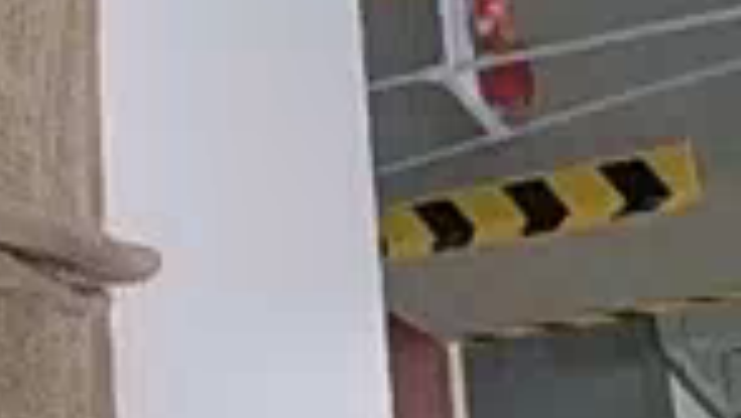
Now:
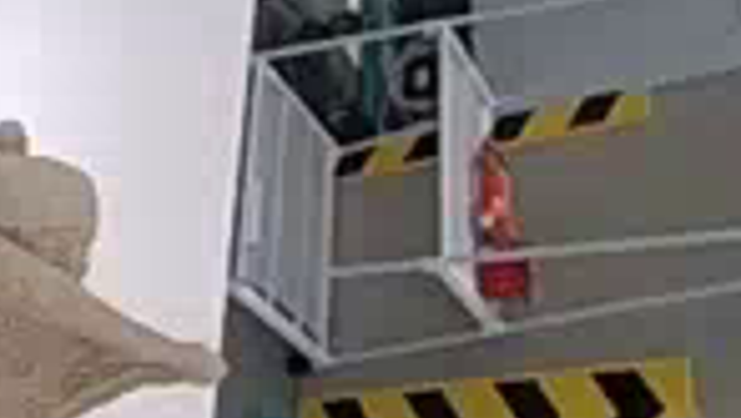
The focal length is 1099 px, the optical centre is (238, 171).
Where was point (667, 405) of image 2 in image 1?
[673, 188]
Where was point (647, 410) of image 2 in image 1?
[653, 195]
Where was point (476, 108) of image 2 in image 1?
out of view
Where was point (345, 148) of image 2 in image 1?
out of view
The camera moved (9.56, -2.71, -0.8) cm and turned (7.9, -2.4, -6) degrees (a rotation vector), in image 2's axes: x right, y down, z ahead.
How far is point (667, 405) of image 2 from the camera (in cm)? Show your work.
Match in image 1: (673, 188)
Lens distortion: small
Without the rotation = (673, 188) rotated by (-7.9, 2.4, 6) degrees = (722, 392)
Shift in x = 722 − 667 = 55 px
Pixels from centre = 722 − 238 = 484 px
Depth = (focal length × move right − pixels from centre × move ahead) / shift = (1099 × 9.56 − 484 × (-0.8)) / 55 = (10506.44 − (-387.2)) / 55 = 10893.64 / 55 = 198.1 cm
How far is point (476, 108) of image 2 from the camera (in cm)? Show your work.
Match in image 1: out of view, so can't triangulate
Depth ≈ 222.7 cm
